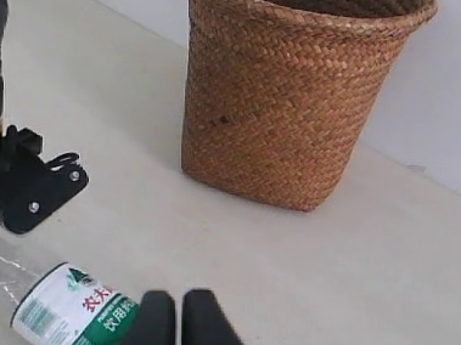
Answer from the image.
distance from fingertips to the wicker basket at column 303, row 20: 0.427m
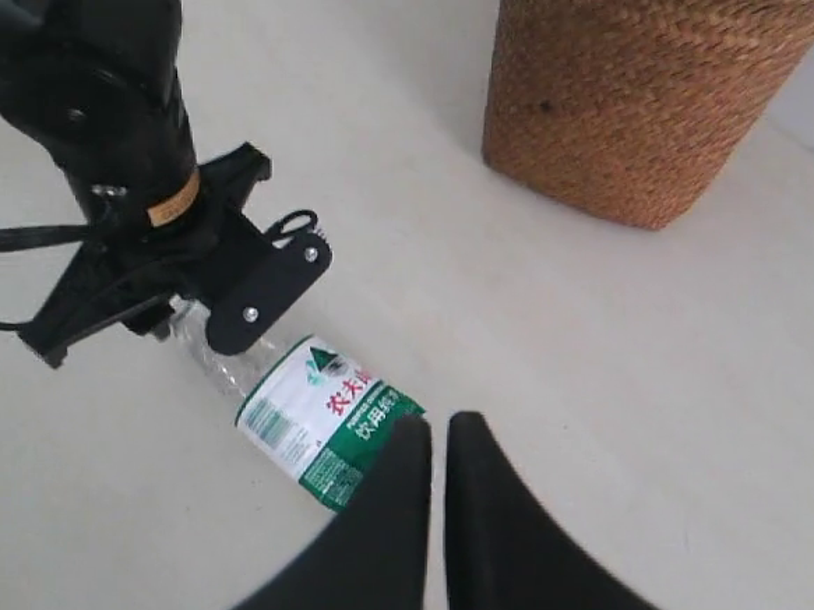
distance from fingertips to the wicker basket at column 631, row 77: 0.340m
